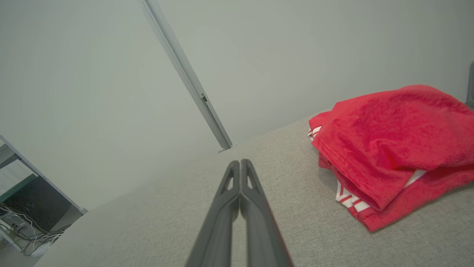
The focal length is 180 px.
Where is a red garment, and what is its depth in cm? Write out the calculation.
Pixel: (388, 148)
Edge pixels: (373, 93), (428, 202)
Size in pixels = √((428 − 373)² + (202 − 93)²) = 122 px
Actual size ≈ 14.9 cm
Depth = focal length × actual size ÷ size in pixels = 180 × 14.9 ÷ 122 = 22.0 cm
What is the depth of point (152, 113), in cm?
81.7
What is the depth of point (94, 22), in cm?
65.7
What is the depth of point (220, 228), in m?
0.066
